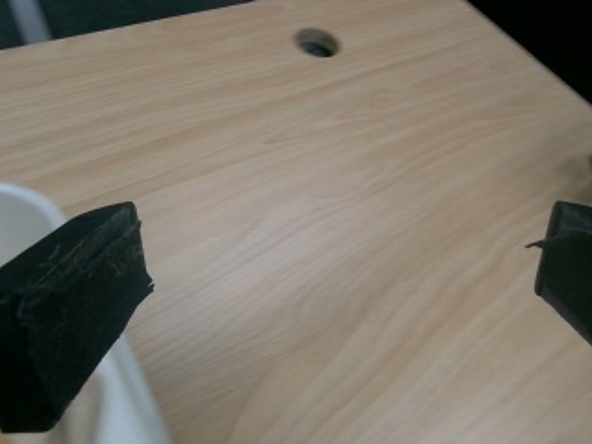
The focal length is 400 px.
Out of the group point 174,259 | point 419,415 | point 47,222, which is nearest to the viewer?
point 47,222

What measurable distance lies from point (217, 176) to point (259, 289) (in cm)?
9.8

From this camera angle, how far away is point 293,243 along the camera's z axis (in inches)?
11.64

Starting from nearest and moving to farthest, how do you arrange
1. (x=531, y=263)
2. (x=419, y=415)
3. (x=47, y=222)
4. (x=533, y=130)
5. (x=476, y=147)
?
(x=47, y=222), (x=419, y=415), (x=531, y=263), (x=476, y=147), (x=533, y=130)

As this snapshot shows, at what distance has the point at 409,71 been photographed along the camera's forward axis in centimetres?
42.9

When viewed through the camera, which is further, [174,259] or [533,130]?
[533,130]

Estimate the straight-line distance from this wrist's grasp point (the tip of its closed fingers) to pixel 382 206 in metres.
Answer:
0.22

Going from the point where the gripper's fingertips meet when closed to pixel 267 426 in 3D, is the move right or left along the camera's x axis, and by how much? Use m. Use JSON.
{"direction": "left", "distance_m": 0.031}

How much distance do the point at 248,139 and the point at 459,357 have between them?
23.3cm

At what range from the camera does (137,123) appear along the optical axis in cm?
33.0

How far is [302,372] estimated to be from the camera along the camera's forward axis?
24.9 centimetres

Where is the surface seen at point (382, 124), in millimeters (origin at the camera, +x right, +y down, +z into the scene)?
(82, -92, 378)

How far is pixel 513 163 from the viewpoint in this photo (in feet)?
1.25

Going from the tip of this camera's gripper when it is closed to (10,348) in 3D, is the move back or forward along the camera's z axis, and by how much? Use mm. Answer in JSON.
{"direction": "back", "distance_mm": 54}

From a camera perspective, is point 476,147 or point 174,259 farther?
point 476,147

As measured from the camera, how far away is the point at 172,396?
23.0cm

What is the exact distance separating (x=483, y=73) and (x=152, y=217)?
1.303ft

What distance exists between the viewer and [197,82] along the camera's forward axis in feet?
1.20

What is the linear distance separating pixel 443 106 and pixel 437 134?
44 mm

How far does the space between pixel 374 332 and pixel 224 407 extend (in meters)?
0.11

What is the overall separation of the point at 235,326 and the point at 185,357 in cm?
3.5

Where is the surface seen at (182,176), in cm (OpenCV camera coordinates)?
(-8.6, -3.5, 31.0)

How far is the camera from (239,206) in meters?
0.30

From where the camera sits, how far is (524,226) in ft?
1.12

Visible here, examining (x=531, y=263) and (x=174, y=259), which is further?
(x=531, y=263)

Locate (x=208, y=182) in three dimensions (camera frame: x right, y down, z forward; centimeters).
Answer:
(-6.7, -3.1, 31.1)

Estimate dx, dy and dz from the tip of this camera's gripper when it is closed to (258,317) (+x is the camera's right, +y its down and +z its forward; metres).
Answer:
(-0.039, 0.060, 0.152)
